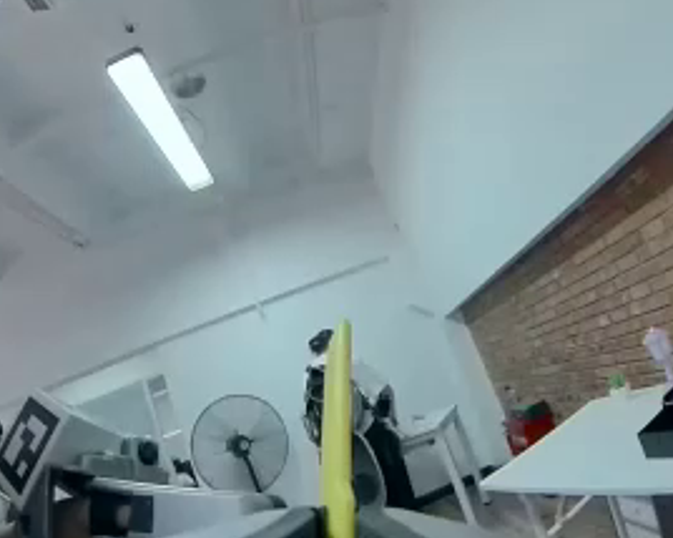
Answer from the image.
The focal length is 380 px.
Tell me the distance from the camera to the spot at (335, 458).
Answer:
0.10 m.
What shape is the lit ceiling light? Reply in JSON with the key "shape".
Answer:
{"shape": "long rectangle"}
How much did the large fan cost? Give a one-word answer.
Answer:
Unknown
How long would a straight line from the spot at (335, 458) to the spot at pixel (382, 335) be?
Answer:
2.97 m.
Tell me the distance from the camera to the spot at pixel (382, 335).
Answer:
3.01 m.
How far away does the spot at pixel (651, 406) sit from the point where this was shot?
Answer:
0.78 m.
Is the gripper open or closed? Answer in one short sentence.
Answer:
The gripper is closed around a long yellow object.
